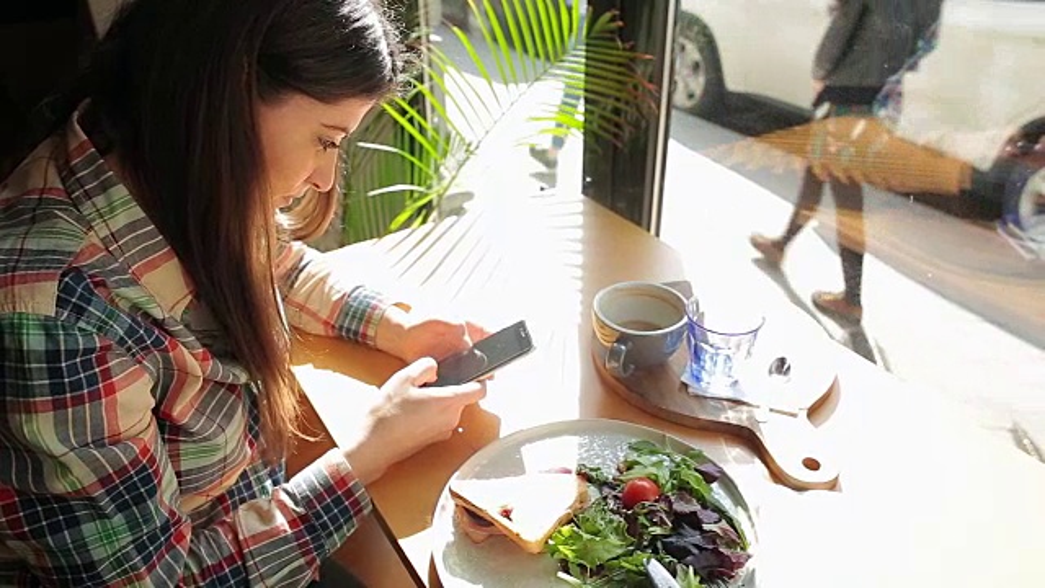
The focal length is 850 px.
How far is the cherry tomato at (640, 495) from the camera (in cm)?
70.3
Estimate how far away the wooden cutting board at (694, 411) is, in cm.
83.3
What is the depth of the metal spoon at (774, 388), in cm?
87.5
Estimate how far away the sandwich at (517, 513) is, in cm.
70.3
